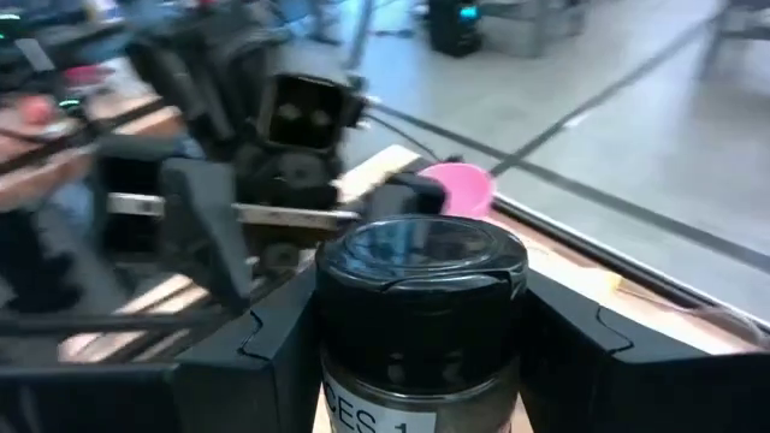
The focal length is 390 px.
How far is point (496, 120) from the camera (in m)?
2.655
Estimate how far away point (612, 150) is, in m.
2.198
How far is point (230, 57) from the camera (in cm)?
22.8
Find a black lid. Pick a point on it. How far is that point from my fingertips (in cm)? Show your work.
Where the fingertips would meet: pixel (420, 282), depth ≈ 10.9 cm
Black lid: pixel (421, 284), depth ≈ 7.4 cm
Ahead = object depth - fingertip depth = 7.4 - 10.9 = -3.5 cm
Right of the fingertips ≈ -0.3 cm
Down from the fingertips ≈ -0.6 cm
Total distance = sqrt(ahead^2 + right^2 + down^2) = sqrt((-3.5)^2 + (-0.3)^2 + (-0.6)^2) = 3.6 cm
